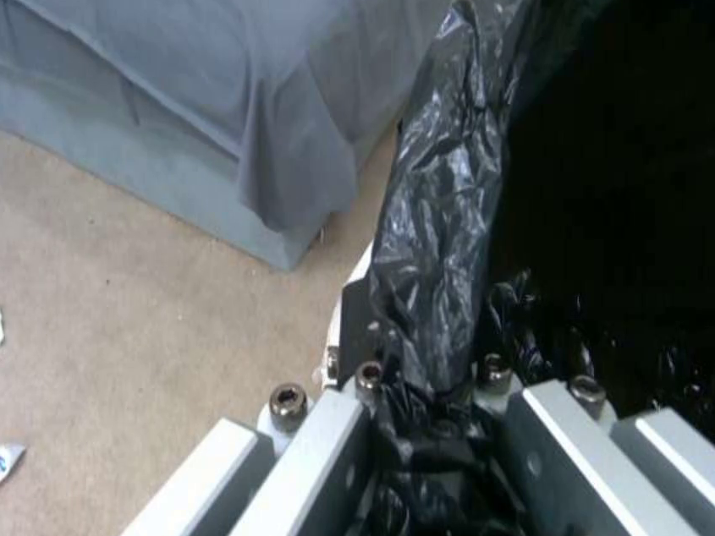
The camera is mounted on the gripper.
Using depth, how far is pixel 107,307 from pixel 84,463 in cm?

20.6 centimeters.

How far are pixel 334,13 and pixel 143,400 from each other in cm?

47.1 centimeters.

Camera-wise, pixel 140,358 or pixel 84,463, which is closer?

Pixel 84,463.

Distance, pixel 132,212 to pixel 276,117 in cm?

45.5 centimeters.

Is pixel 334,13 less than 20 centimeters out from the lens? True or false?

False.

